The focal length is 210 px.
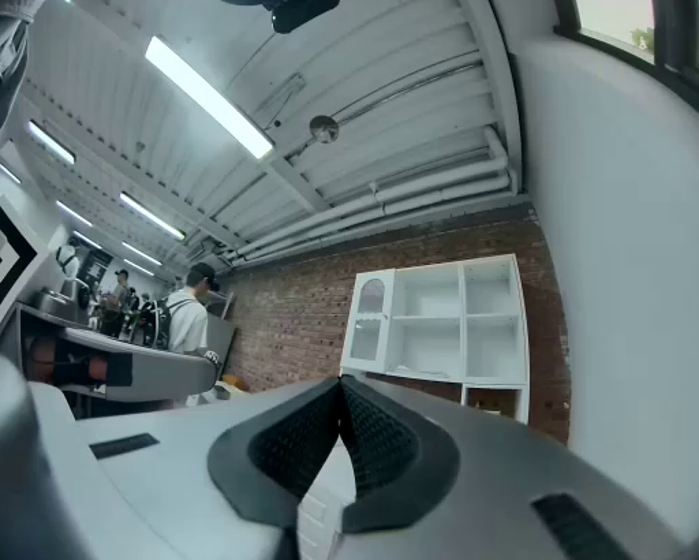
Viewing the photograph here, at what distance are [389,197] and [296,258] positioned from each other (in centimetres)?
156.0

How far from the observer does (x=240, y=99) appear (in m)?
1.222

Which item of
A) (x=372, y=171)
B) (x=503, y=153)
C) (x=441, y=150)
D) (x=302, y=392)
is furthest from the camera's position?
(x=372, y=171)

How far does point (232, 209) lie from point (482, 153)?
306.7cm

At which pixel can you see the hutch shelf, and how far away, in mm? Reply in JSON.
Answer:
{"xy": [452, 323], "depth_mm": 1097}

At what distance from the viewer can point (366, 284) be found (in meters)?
1.420

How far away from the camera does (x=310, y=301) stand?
214.5 cm

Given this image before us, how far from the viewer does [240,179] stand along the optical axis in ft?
6.811

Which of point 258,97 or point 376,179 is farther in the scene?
point 376,179

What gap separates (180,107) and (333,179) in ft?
5.780

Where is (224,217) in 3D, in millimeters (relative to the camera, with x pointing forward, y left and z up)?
(2799, 1948, 958)

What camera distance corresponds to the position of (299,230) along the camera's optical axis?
2.244 m

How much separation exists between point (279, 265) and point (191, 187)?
1.702 m

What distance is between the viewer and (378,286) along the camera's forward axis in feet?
4.453

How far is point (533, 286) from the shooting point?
3.552 ft

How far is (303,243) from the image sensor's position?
2.398 meters

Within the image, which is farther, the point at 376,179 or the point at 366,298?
the point at 376,179

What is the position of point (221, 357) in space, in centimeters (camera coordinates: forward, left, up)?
(243.6, 172.8, -107.0)
